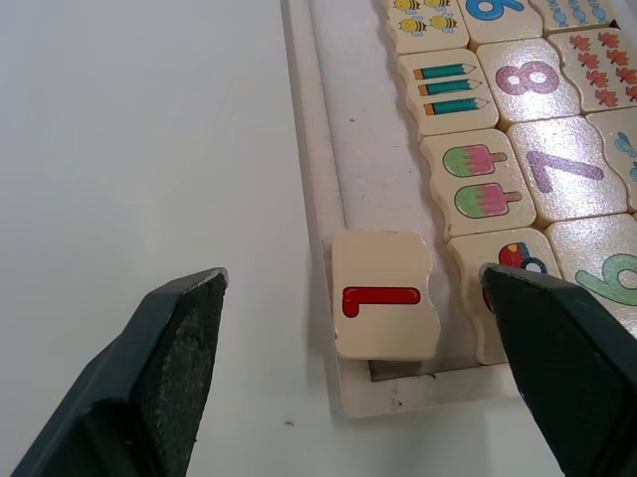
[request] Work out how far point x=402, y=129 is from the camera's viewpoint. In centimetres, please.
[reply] 13.3 cm.
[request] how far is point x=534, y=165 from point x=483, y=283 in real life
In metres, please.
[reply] 0.046 m.
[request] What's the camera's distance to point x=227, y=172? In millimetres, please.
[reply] 137 mm.
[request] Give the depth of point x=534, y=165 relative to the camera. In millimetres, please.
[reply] 122 mm.
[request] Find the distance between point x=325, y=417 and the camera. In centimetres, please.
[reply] 10.5 cm.
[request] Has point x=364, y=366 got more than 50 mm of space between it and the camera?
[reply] Yes.
